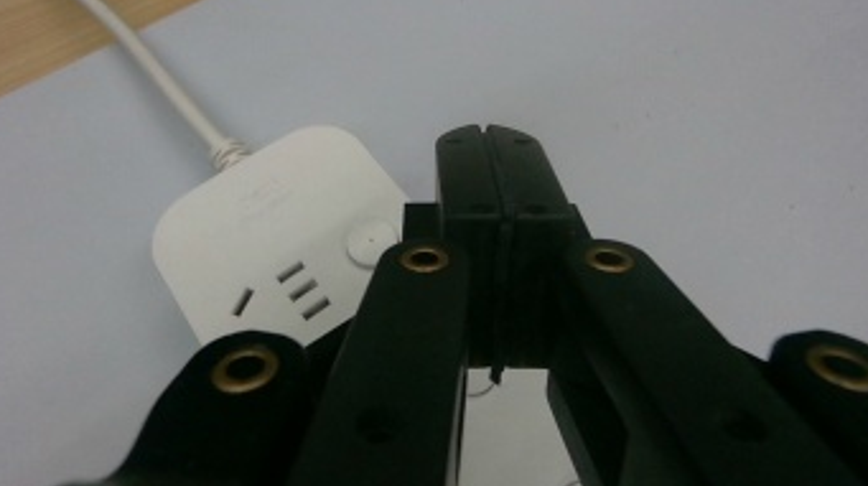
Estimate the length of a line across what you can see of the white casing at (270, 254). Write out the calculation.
Actual size: about 6.6 cm
Opposite edges: (182, 306), (393, 183)
Size in pixels = sqrt((393 - 182)^2 + (306 - 183)^2) = 244 px
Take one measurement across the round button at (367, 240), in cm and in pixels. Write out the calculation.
Actual size: about 1.3 cm
Opposite edges: (351, 257), (386, 223)
Size in pixels = sqrt((386 - 351)^2 + (257 - 223)^2) = 49 px
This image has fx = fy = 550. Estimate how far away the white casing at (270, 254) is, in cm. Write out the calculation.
Distance = focal length * actual size / size in pixels = 550 * 6.6 / 244 = 14.9 cm
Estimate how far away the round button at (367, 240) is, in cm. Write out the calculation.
Distance = focal length * actual size / size in pixels = 550 * 1.3 / 49 = 14.6 cm
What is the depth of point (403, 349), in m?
0.061
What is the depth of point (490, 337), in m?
0.088
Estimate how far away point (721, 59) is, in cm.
23.0
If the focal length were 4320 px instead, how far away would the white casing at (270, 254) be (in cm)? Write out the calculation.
Distance = focal length * actual size / size in pixels = 4320 * 6.6 / 244 = 116.9 cm
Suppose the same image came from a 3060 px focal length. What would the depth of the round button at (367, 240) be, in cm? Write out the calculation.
Distance = focal length * actual size / size in pixels = 3060 * 1.3 / 49 = 81.2 cm
